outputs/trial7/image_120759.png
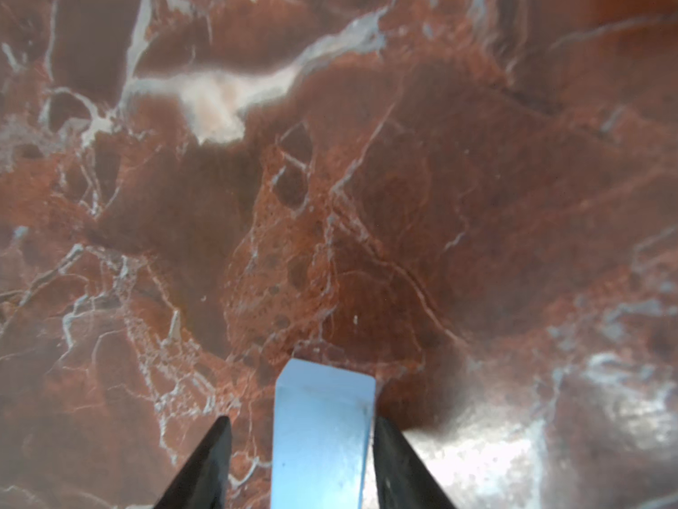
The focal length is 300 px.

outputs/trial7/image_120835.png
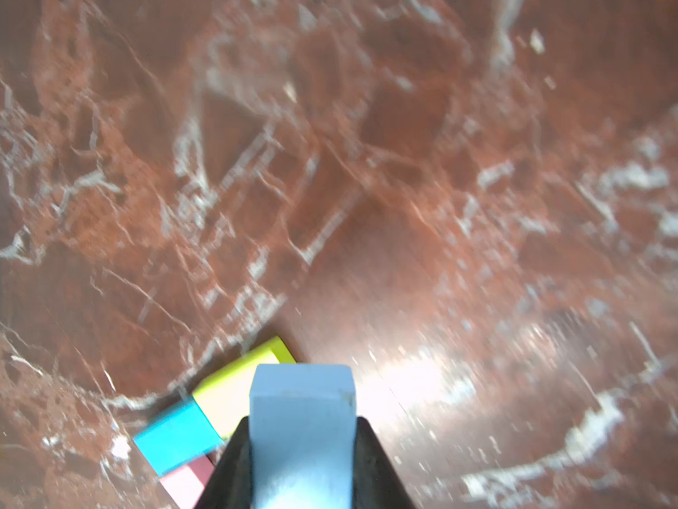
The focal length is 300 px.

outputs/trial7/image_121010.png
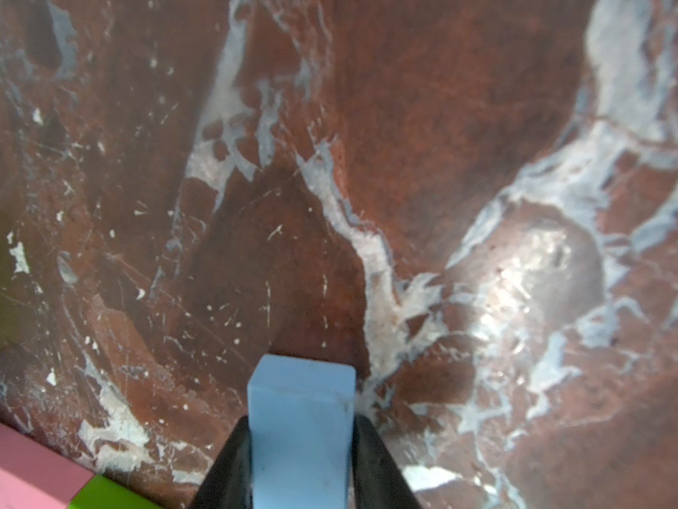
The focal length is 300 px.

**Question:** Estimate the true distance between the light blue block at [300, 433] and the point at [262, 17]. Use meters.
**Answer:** 0.099

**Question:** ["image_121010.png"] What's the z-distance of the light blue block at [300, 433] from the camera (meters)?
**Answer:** 0.081

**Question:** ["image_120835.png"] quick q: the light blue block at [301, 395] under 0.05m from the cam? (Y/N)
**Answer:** N

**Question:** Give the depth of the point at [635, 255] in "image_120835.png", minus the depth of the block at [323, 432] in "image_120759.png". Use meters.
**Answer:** 0.059

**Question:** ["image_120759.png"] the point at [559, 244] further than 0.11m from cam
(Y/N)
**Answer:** N

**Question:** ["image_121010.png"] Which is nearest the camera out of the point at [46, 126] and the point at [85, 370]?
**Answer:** point at [46, 126]

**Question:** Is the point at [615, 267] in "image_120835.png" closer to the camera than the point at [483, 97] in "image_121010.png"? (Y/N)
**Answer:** N

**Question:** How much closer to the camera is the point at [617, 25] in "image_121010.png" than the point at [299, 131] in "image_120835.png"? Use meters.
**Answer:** 0.082

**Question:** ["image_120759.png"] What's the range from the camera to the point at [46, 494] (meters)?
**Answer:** 0.143

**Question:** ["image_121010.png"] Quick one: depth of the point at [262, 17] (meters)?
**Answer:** 0.072

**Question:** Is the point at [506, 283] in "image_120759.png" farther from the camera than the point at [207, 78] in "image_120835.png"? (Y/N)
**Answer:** N

